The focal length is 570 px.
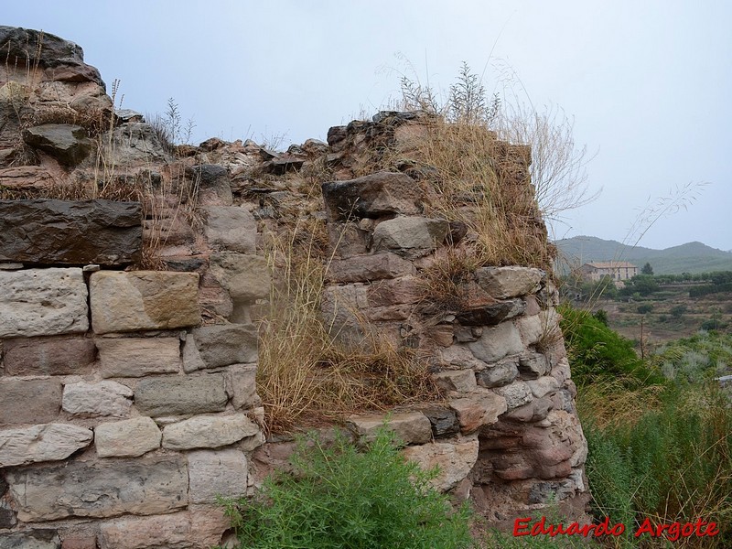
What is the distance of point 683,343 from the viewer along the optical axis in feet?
36.1

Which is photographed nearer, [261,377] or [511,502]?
[261,377]

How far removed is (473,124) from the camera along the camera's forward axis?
14.3 ft

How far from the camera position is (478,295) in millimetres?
3379

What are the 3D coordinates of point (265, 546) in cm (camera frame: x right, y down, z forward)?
(-34, 92, 194)

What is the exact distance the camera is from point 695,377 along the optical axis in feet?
20.7

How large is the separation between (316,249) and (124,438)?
200 cm

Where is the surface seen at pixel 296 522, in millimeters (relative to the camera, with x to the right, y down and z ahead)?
(-244, 877, 2025)

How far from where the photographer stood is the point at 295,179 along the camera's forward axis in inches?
183

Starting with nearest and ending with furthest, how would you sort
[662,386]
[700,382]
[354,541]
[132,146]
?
[354,541] → [132,146] → [700,382] → [662,386]

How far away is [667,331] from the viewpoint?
11.9 meters

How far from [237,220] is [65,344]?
97cm

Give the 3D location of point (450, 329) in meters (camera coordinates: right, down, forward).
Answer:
(0.50, 0.32, 3.37)

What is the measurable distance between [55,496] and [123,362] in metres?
0.53

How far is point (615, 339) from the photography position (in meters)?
7.41

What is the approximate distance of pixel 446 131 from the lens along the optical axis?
13.8 feet

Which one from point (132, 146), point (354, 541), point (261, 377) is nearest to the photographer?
point (354, 541)

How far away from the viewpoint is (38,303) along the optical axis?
212 cm

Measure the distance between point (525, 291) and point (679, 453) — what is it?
167cm

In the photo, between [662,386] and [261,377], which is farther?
[662,386]

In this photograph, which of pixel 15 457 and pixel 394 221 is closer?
pixel 15 457

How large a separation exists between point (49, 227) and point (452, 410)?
2044 mm

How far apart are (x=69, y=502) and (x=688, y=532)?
3.35m
